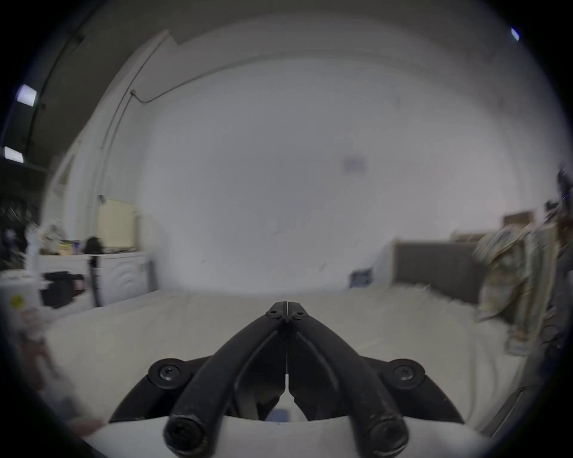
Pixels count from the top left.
**Question:** Camera-to-spot at pixel (x=242, y=180) range?
**Answer:** 1.34 metres or so.

**Question:** the depth at the spot at pixel (x=360, y=117)?
**Answer:** It's 1.30 metres away.

**Question:** is the spot at pixel (x=295, y=222) more distant from the lens than the spot at pixel (x=419, y=316)
(Y/N)
**Answer:** Y

**Question:** What's the z-distance of the spot at pixel (x=421, y=211) from the camera?
**Answer:** Close to 1.22 metres.

**Question:** The spot at pixel (x=349, y=151) vs the spot at pixel (x=417, y=298): is the first one nearer the camera? (Y/N)
**Answer:** N

**Question:** how far away is the spot at pixel (x=360, y=117) from the spot at pixel (x=421, y=211)
**Answer:** Looks like 1.05 metres.

